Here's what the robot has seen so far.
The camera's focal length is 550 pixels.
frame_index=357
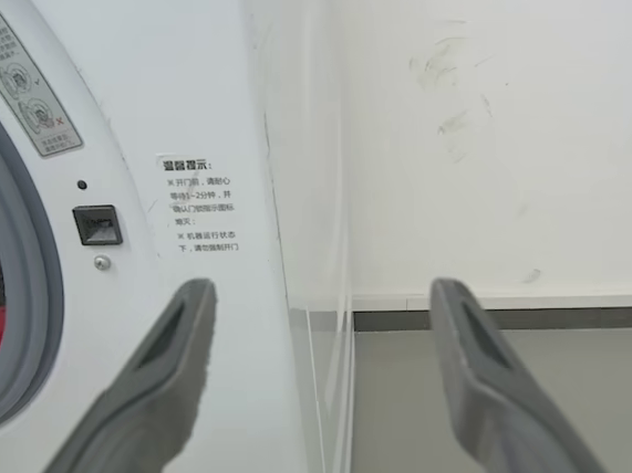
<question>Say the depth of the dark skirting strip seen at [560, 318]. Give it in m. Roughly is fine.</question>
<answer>0.95 metres</answer>
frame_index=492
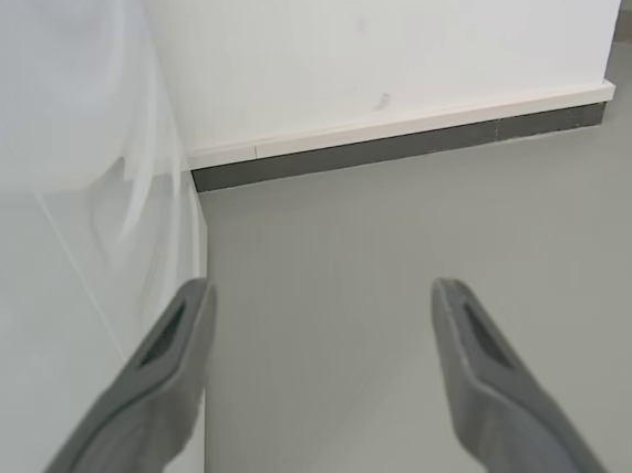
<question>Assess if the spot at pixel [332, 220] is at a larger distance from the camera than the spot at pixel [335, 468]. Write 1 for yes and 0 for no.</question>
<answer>1</answer>
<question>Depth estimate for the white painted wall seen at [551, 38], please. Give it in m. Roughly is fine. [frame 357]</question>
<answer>0.78 metres</answer>
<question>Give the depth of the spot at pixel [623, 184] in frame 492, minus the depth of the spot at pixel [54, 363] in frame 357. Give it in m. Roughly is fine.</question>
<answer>0.47 metres</answer>
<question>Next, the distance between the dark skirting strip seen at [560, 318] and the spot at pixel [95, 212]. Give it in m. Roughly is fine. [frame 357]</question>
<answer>0.86 metres</answer>
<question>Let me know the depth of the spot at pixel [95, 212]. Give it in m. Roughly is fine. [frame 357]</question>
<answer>0.29 metres</answer>
